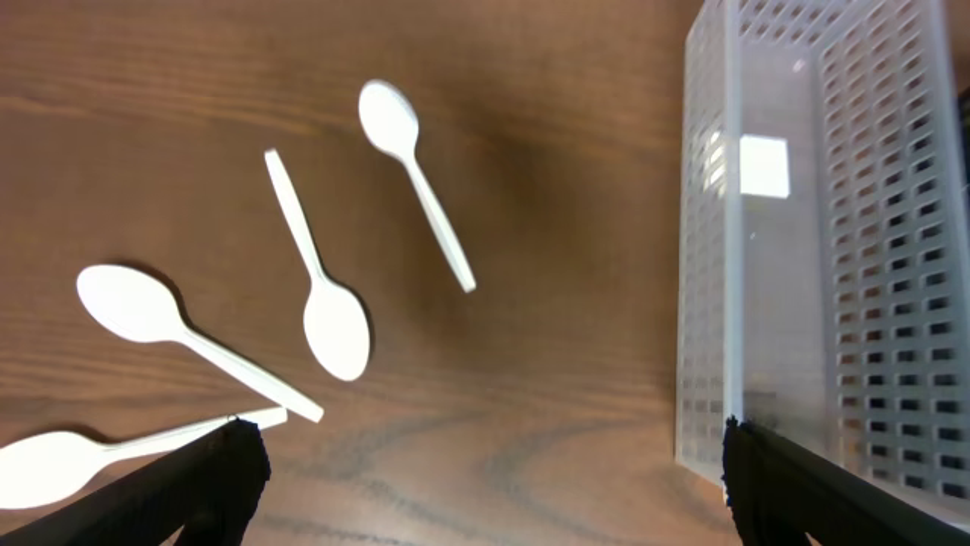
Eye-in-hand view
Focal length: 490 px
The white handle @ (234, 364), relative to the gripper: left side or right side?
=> I'm going with left.
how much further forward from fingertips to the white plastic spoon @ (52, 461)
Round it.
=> About 14 cm.
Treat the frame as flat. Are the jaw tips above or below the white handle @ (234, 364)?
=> The jaw tips appear below the white handle @ (234, 364) in the frame.
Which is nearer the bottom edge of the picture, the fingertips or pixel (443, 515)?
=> Pixel (443, 515) is nearer the bottom of the picture than the fingertips.
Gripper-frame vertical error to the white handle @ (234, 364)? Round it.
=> It's 11 cm down in the gripper's frame.
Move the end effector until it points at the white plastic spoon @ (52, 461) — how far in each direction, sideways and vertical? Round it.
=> Go 26 cm left and 15 cm down.
